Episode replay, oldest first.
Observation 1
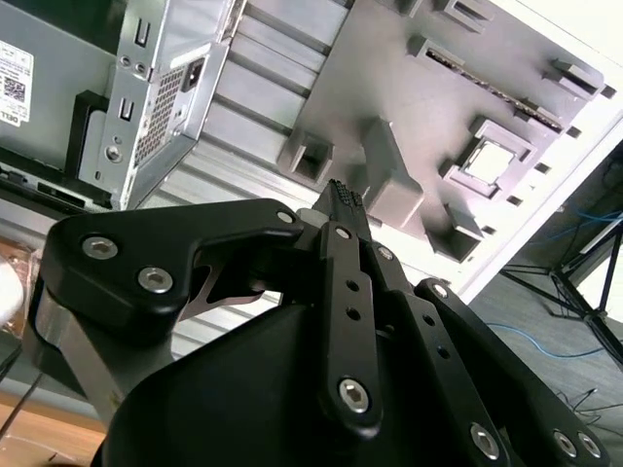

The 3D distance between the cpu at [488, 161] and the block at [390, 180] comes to 17.1 centimetres.
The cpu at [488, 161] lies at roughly 35.1 centimetres from the camera.
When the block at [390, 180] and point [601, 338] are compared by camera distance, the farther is point [601, 338].
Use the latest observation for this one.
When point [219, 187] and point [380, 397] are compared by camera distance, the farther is point [219, 187].
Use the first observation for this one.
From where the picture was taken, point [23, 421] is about 85.2 centimetres away.
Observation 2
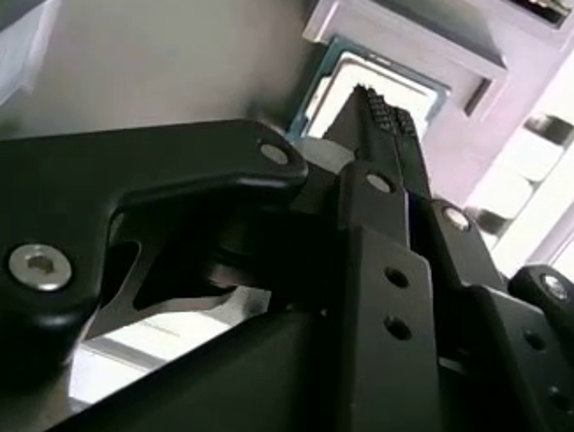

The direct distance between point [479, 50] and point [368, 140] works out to 7.0 centimetres.
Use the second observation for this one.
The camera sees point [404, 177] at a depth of 13.7 centimetres.
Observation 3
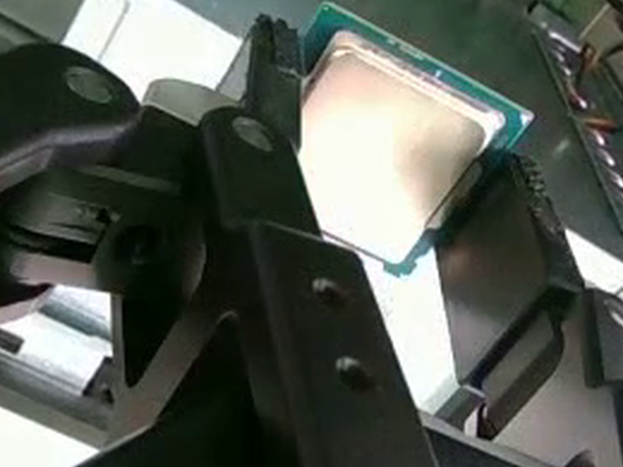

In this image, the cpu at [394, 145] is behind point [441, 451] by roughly 6.1 centimetres.
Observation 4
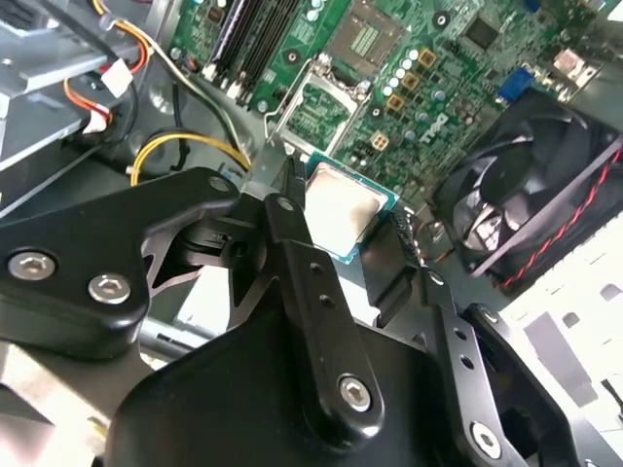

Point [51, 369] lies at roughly 5.8 centimetres from the camera.
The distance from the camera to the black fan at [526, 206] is 20.2 centimetres.
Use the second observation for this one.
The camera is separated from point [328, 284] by 9.9 centimetres.
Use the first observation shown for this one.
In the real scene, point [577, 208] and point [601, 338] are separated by 46.5 centimetres, point to point.
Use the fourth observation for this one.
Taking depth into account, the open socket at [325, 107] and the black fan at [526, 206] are 16.3 centimetres apart.
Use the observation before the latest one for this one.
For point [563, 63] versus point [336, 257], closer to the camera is point [336, 257].
